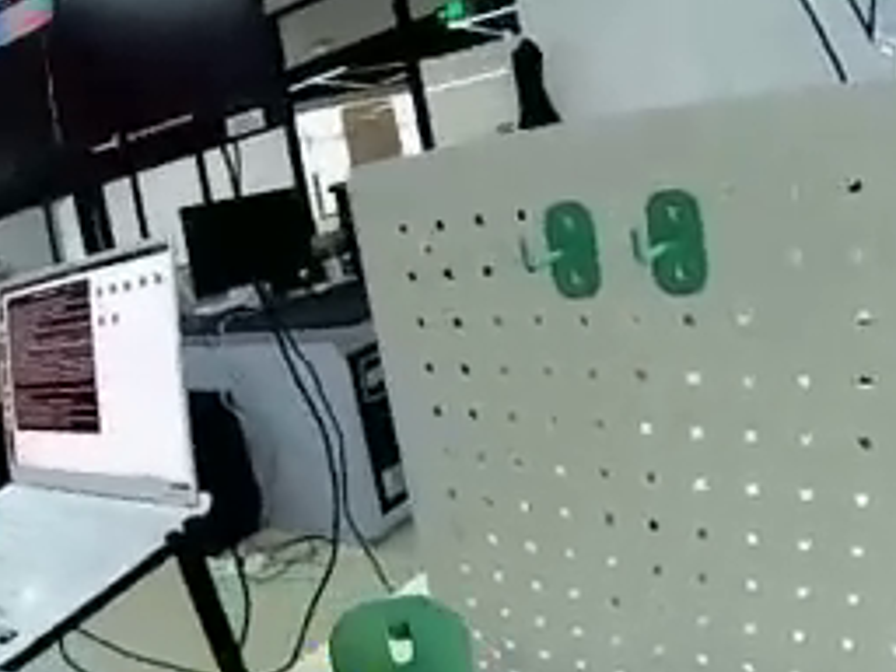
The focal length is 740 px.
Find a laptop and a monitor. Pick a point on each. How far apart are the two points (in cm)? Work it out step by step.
Laptop: pixel (92, 505), depth ~ 69.9 cm
Monitor: pixel (246, 243), depth ~ 282.3 cm
Difference in the image plane ~ 66.0 cm
Depth difference = 282.3 - 69.9 = 212.4 cm
Total distance = sqrt(difference in the image plane**2 + depth difference**2) = sqrt(66.0**2 + 212.4**2) = 222.4 cm
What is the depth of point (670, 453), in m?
0.33
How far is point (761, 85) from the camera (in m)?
2.38
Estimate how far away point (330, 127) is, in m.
4.39
